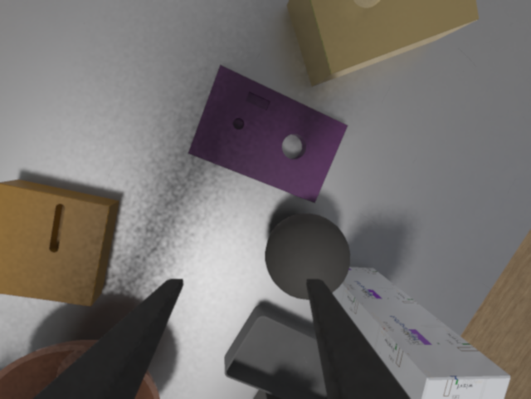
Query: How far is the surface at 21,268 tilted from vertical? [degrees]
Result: around 90 degrees
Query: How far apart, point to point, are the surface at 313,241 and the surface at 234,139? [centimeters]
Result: around 9.7 cm
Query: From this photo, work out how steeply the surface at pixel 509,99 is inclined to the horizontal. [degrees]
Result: around 0 degrees
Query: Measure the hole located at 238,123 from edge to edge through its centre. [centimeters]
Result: around 0.9 cm
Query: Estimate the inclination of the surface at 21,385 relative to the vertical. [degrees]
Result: around 35 degrees
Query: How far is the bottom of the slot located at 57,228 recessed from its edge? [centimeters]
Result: around 0.9 cm
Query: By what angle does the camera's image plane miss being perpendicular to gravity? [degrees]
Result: around 14 degrees
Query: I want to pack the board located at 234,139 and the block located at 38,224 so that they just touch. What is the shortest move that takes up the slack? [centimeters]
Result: around 6.7 cm
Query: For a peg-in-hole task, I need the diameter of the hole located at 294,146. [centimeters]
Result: around 2.0 cm
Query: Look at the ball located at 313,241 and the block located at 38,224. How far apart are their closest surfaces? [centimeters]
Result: around 11.9 cm
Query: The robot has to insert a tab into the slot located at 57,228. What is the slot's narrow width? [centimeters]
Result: around 0.6 cm
